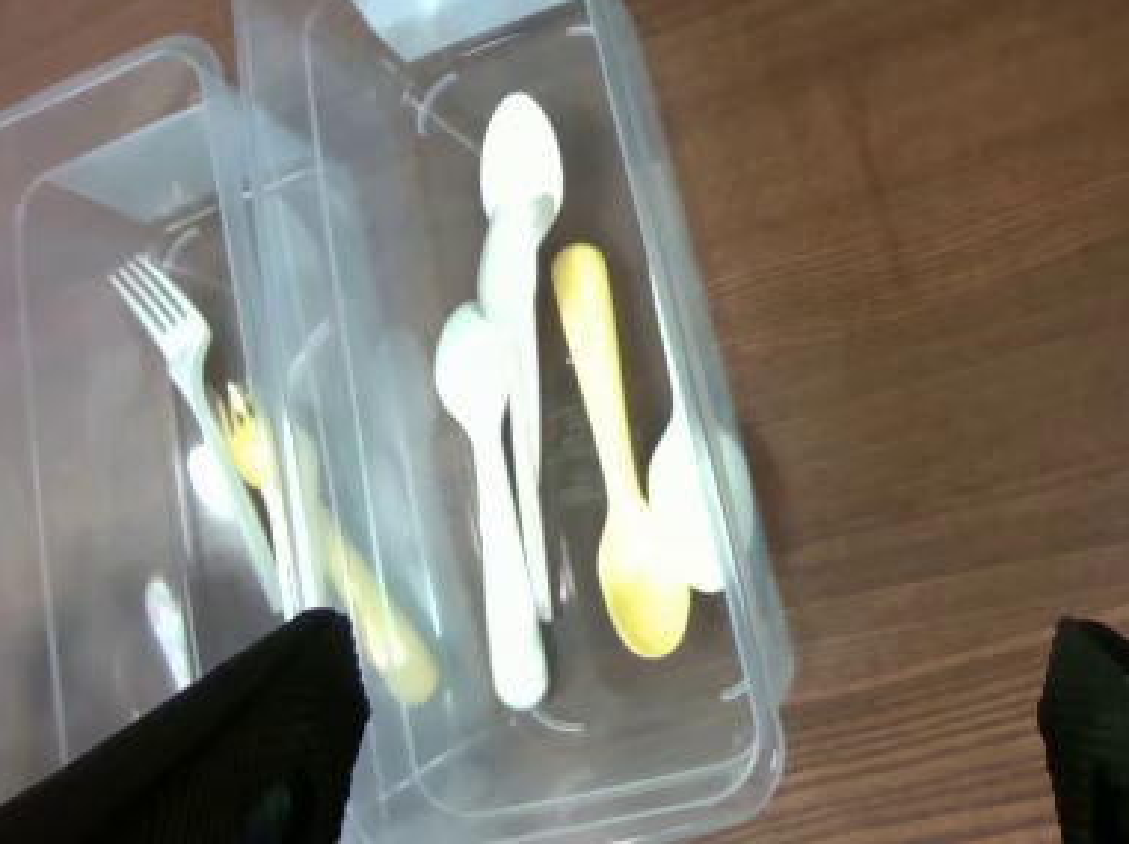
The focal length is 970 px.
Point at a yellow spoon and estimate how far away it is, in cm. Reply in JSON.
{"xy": [644, 596], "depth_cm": 34.7}
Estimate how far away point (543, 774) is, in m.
0.356
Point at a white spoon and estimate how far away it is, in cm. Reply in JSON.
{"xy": [466, 368], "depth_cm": 39.0}
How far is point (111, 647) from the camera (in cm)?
41.7
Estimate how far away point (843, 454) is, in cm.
35.6
